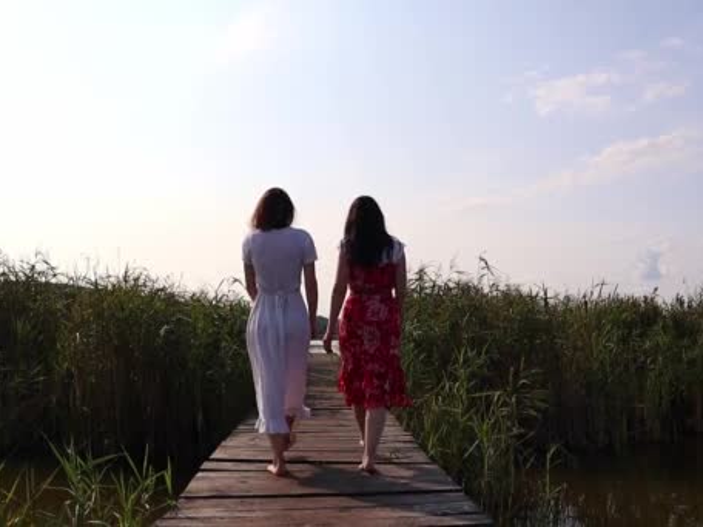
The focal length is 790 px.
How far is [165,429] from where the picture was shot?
792cm

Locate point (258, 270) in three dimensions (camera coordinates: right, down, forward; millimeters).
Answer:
(-535, 40, 4512)

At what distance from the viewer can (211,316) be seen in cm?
896

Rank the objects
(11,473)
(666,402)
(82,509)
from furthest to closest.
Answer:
1. (666,402)
2. (11,473)
3. (82,509)

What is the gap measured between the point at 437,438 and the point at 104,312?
3825 millimetres

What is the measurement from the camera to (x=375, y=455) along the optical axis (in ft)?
15.9

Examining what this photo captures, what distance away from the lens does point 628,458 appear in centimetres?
918

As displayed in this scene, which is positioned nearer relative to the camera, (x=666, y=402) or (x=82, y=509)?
(x=82, y=509)

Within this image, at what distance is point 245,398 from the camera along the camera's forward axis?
26.7 ft

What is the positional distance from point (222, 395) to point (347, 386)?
3.50 metres

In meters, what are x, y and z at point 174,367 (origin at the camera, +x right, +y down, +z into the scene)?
(-1.78, 1.05, 7.94)

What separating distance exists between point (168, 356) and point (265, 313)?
3705 millimetres

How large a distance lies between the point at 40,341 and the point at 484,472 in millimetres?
5480

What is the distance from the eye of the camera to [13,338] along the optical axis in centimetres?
885

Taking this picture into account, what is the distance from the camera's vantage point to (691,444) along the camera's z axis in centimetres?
1004

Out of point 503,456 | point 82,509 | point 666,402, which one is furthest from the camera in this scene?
point 666,402

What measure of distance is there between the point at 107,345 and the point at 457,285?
4522 millimetres

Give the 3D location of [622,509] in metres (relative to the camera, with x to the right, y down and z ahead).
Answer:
(2.47, 2.24, 7.23)

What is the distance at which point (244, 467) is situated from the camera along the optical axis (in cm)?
478

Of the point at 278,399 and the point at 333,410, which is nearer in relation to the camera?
the point at 278,399

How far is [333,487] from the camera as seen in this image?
14.0 feet

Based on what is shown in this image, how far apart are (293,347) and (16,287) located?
609cm

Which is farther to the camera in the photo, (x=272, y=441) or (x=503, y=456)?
(x=503, y=456)
